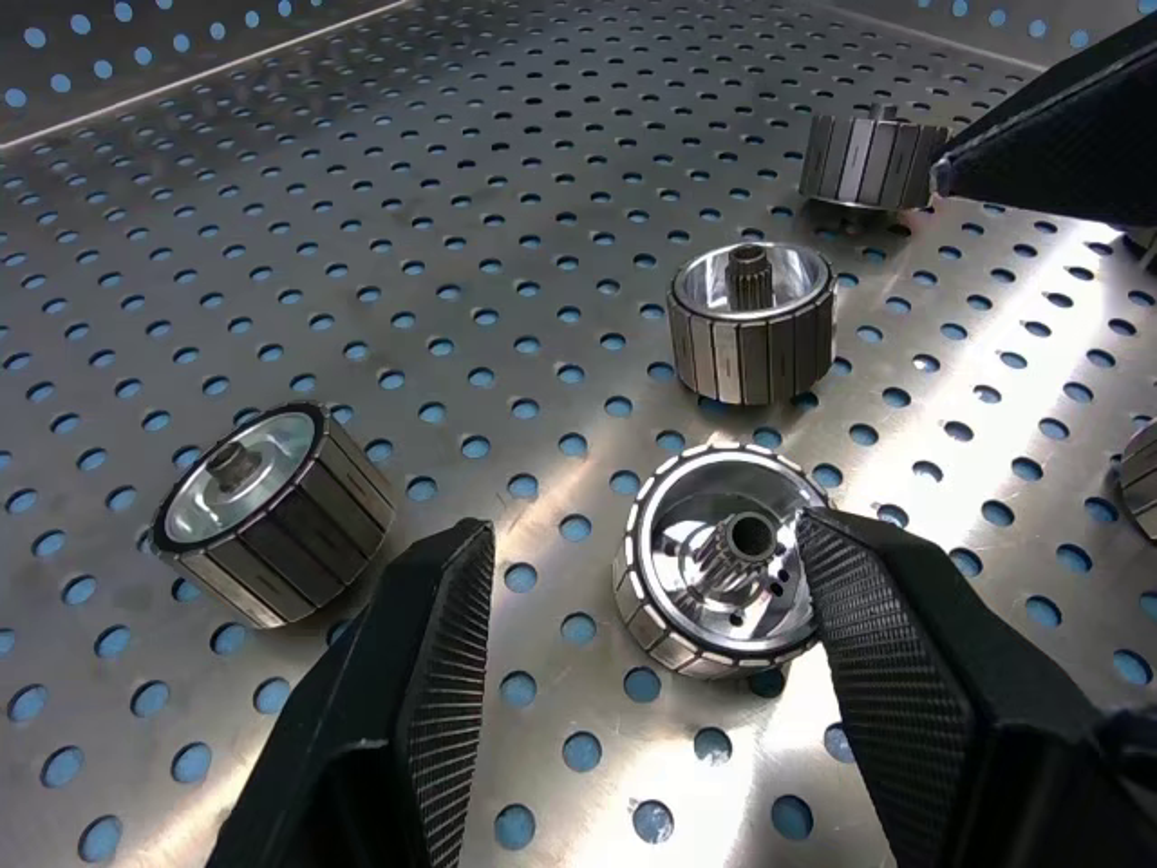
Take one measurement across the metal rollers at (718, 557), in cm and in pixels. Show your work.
Physical span ≈ 4.4 cm
Opposite edges: (709, 676), (727, 442)
Apparent span = √((727 − 709)² + (676 − 442)²) = 235 px
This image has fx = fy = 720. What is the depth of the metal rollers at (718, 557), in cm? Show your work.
Depth = focal length × physical span ÷ apparent span = 720 × 4.4 ÷ 235 = 13.5 cm
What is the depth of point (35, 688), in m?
0.14
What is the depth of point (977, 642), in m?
0.07
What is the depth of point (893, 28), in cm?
30.9
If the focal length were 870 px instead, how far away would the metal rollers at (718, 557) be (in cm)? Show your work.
Depth = focal length × physical span ÷ apparent span = 870 × 4.4 ÷ 235 = 16.3 cm
